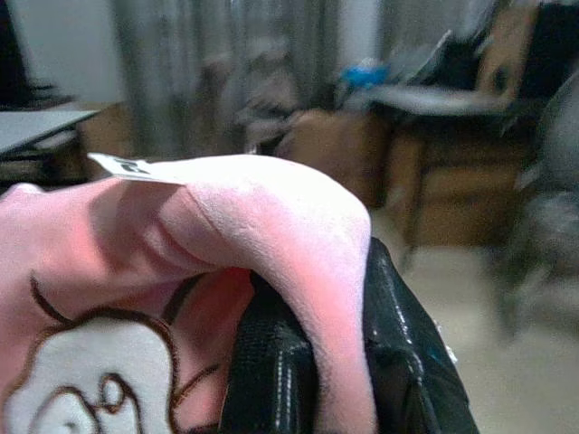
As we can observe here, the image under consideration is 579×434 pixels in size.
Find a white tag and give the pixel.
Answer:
(137, 165)

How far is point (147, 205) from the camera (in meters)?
0.081

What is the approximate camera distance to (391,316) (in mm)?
63

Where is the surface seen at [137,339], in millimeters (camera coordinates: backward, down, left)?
(-104, 35, 44)

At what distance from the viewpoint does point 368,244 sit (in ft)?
0.256

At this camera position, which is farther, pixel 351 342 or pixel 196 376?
pixel 196 376

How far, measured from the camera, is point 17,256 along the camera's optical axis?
0.100 metres

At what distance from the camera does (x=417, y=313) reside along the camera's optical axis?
2.74 inches

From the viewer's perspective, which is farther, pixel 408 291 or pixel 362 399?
pixel 408 291

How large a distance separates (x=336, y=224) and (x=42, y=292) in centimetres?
8.3

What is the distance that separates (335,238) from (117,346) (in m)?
0.076

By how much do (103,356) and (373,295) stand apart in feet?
0.266

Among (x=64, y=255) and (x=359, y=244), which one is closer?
(x=359, y=244)

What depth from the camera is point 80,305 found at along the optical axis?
100 millimetres

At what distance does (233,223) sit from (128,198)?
1.29 inches

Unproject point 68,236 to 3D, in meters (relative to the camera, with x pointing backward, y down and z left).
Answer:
(-0.097, 0.005, 0.060)

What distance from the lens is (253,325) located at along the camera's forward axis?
6.5 centimetres

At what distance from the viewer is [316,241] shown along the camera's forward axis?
65 mm
